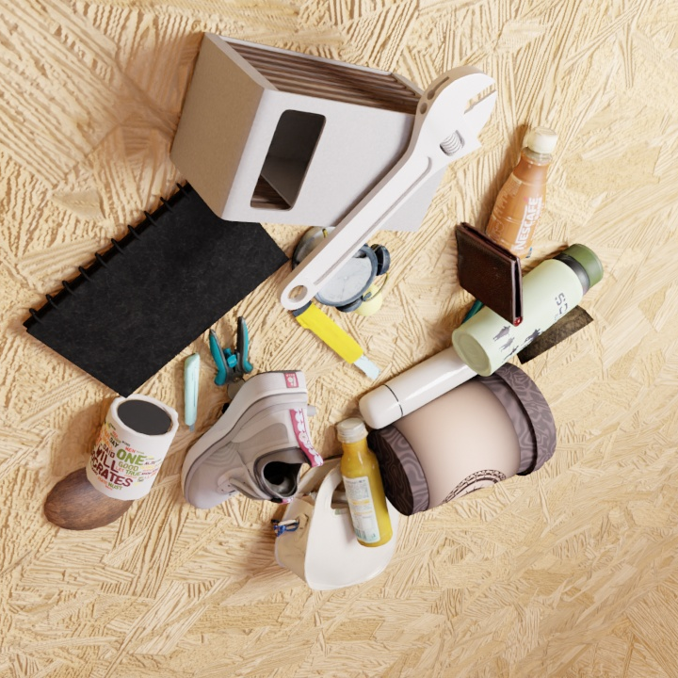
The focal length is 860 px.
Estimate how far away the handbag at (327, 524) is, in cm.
127.9
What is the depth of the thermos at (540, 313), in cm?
117.8
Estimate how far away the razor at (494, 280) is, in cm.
116.7
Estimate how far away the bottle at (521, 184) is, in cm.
104.3
